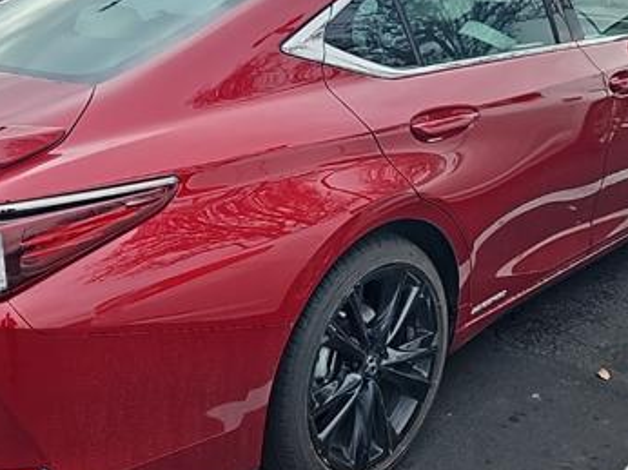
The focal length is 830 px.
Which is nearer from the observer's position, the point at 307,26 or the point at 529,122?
the point at 307,26

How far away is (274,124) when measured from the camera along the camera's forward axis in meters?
2.03

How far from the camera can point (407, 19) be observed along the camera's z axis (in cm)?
251

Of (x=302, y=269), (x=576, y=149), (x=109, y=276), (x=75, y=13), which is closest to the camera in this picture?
(x=109, y=276)

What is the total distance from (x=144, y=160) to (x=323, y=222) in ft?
1.64

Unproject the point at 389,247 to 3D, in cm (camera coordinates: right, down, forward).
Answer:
(21, 3, 233)

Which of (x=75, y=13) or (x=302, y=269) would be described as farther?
(x=75, y=13)

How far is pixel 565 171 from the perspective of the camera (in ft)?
9.77

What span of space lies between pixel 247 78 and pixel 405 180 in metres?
0.53

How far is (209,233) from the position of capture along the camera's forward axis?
72.7 inches

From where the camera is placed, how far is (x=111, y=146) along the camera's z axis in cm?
177

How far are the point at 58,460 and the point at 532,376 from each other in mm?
1888

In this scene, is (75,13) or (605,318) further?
(605,318)

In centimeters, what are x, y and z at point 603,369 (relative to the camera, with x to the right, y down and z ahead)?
(104, 48, 315)

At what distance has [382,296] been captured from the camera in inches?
95.4

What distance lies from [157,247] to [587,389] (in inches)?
73.2

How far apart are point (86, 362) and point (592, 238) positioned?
2.27 meters

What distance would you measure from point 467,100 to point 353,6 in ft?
1.53

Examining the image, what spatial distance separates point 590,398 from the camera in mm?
2967

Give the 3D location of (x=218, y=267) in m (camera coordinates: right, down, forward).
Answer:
(-0.21, 0.07, 1.86)

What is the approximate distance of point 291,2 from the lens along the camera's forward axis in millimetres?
2224

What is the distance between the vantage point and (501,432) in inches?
109

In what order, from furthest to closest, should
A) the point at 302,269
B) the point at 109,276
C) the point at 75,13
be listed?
the point at 75,13, the point at 302,269, the point at 109,276
